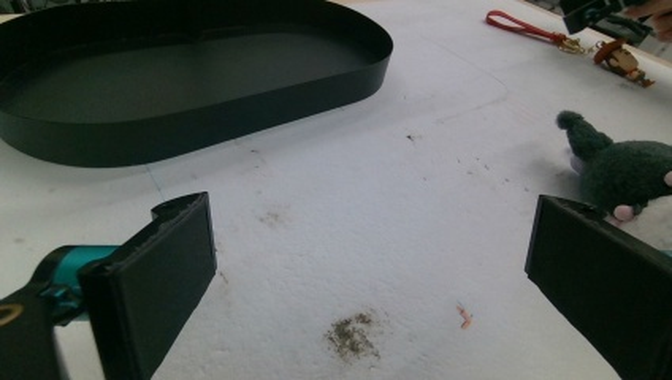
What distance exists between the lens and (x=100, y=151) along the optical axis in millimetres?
176

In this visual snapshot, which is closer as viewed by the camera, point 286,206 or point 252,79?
point 286,206

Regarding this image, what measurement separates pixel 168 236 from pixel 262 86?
222 millimetres

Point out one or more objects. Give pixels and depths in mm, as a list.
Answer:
- red strap [526, 26]: 513 mm
- plush [626, 170]: 194 mm
- small brown charm [622, 60]: 447 mm

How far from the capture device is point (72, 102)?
0.218 meters

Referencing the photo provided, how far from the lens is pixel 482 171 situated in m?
0.242

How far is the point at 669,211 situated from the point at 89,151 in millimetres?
292

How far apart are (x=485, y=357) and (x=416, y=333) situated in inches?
1.23

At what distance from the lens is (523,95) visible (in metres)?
0.351

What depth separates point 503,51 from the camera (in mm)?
442

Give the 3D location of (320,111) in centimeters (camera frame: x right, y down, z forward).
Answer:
(-1.0, -5.8, 25.8)

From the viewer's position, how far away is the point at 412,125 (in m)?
0.270

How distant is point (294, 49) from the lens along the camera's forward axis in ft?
1.059

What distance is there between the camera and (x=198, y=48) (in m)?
0.294

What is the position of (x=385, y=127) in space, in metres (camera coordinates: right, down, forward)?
(0.039, -0.047, 0.260)

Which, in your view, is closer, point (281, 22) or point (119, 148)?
point (119, 148)

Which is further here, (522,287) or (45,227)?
(522,287)

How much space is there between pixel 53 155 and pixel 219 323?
0.421 feet
